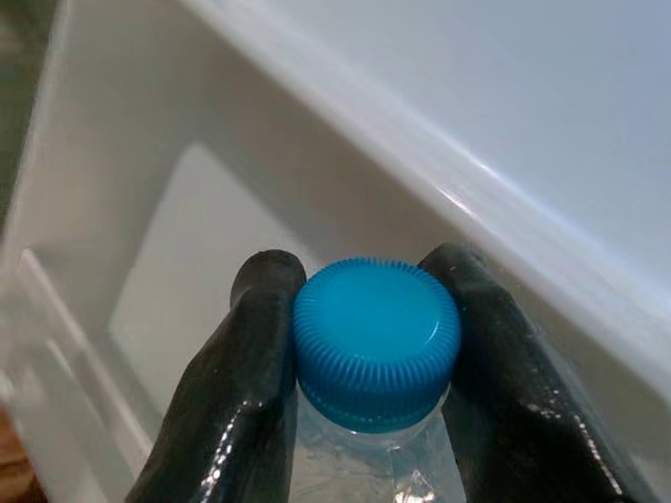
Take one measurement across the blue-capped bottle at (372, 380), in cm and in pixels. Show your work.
True size ≈ 2.4 cm
Endpoints: (299, 380), (449, 380)
Size in pixels = 449 - 299 = 150 px
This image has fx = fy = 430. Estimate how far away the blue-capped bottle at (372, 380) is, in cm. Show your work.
Depth = focal length * true size / size in pixels = 430 * 2.4 / 150 = 6.9 cm
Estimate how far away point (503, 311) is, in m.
0.069
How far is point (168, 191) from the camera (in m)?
0.317
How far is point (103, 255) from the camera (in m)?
0.325
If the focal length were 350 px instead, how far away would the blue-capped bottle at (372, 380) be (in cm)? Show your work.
Depth = focal length * true size / size in pixels = 350 * 2.4 / 150 = 5.6 cm
